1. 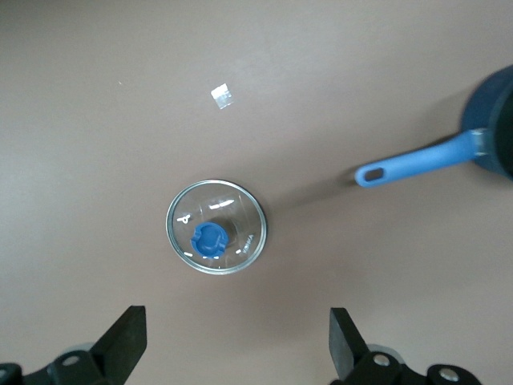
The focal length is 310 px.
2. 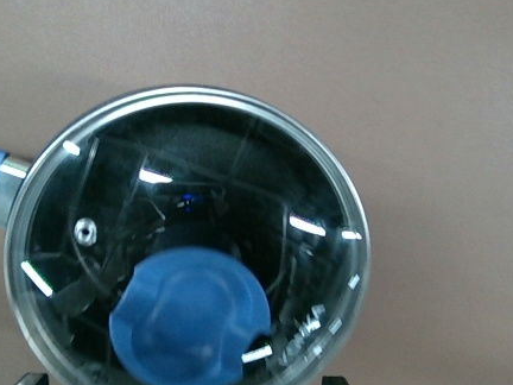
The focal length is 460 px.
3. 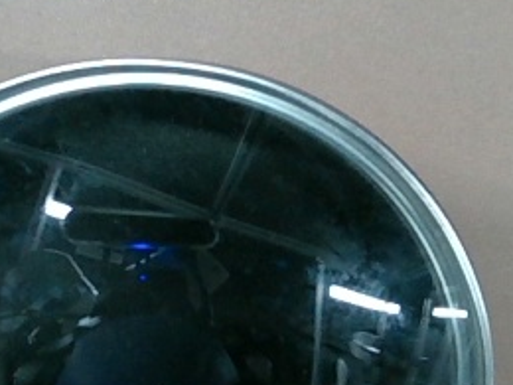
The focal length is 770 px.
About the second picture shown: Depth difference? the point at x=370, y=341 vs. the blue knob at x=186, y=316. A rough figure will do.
Close to 17 centimeters.
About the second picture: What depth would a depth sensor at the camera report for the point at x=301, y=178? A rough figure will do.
Looks like 22 centimeters.
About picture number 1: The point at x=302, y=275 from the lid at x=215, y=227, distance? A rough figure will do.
Roughly 18 centimeters.
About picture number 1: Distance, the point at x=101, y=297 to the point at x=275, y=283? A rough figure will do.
About 33 centimeters.
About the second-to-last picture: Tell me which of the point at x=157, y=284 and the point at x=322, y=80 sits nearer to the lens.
The point at x=157, y=284.
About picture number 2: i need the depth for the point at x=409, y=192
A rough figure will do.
32 centimeters, roughly.
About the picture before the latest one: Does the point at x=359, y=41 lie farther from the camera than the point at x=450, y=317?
No
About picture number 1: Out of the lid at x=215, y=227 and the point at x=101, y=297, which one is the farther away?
I think the point at x=101, y=297.
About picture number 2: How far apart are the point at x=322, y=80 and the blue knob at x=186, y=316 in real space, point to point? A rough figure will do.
It's about 18 centimeters.
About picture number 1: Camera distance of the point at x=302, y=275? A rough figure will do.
Its depth is about 55 centimeters.
